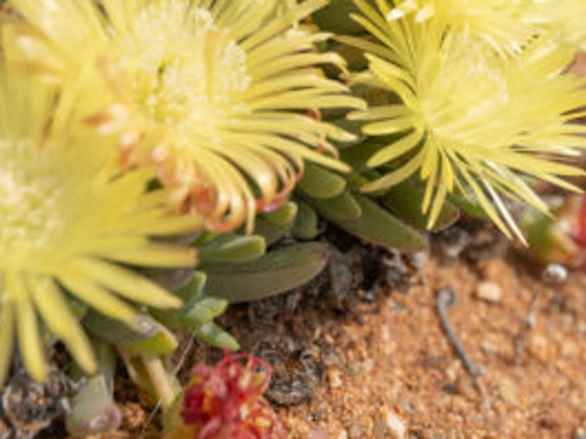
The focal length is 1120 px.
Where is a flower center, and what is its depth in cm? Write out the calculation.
Pixel: (185, 65)
Opposite edges: (169, 3), (198, 123)
Size in the image = √((198 - 169)² + (123 - 3)²) = 123 px
Real size ≈ 1.6 cm
Distance from the camera = focal length × real size / size in the image = 1120 × 1.6 / 123 = 14.6 cm
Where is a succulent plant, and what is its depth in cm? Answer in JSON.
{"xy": [145, 45], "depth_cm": 14.9}
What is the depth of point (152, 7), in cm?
15.2
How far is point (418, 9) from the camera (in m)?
0.153
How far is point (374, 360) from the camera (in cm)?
18.9
